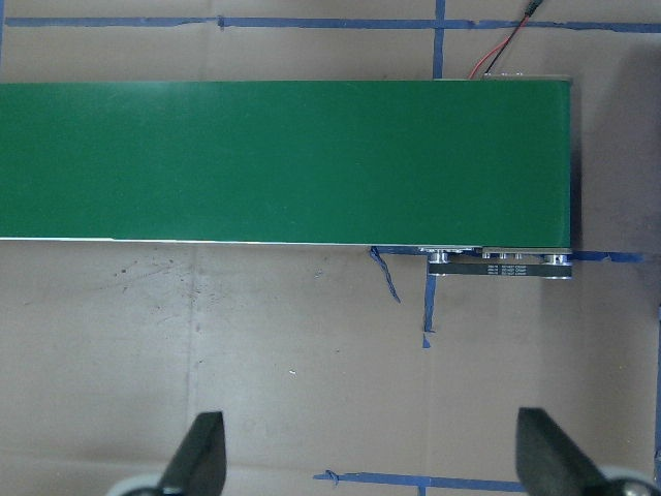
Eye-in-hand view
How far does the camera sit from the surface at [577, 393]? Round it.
19 in

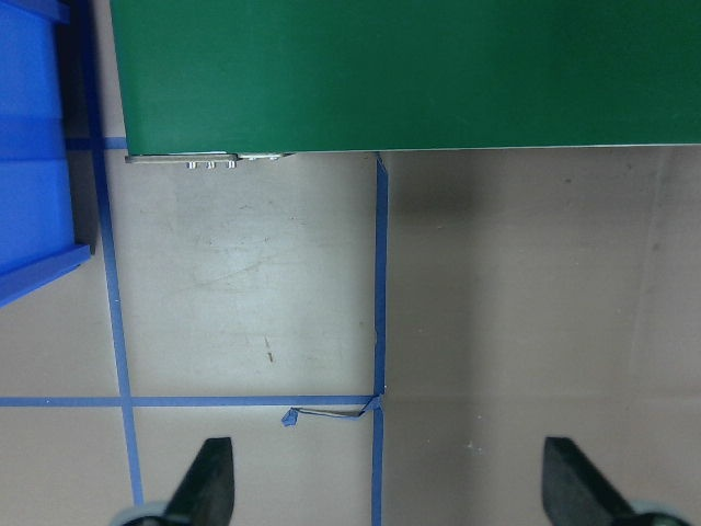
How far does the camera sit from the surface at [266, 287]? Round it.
18 in

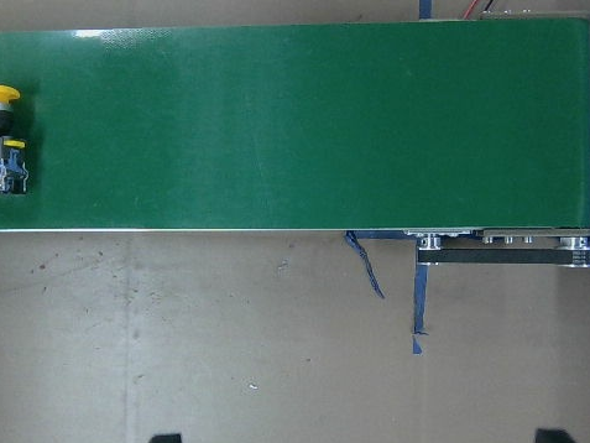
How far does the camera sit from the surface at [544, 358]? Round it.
19 in

